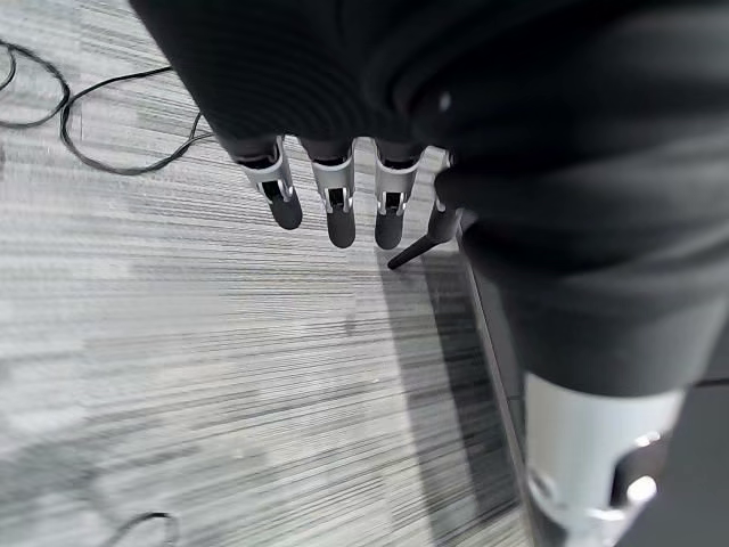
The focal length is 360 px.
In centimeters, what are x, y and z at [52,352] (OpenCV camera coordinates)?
(-40.9, 7.3, 46.3)

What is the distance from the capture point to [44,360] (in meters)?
0.46

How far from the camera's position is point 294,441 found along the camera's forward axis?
60.9 centimetres

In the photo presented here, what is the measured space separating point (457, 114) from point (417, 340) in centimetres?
77.7

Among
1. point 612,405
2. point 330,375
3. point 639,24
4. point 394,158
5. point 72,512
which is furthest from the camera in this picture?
point 330,375

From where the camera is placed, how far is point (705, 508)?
1.226 ft

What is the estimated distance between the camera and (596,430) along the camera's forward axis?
0.08 m

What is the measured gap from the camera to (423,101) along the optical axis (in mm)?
64

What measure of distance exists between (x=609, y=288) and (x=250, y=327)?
1.982 ft

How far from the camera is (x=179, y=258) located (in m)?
0.57

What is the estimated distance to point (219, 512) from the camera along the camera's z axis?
525 mm

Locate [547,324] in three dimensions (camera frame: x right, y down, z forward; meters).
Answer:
(0.035, 0.006, 0.070)

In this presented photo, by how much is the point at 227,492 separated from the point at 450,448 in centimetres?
47.8

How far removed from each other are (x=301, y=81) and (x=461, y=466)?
888 millimetres

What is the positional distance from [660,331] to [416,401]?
75.3cm

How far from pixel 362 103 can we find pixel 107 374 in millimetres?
568

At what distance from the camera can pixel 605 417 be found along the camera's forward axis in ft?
0.24

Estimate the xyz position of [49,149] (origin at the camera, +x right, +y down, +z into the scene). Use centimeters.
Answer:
(-46.0, -21.1, 51.3)

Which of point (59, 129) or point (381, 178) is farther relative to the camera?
point (59, 129)

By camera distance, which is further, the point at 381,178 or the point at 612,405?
the point at 381,178

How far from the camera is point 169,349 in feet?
1.76

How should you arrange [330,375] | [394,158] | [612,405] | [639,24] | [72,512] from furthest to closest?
[330,375] → [72,512] → [394,158] → [612,405] → [639,24]

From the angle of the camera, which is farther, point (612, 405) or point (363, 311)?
point (363, 311)
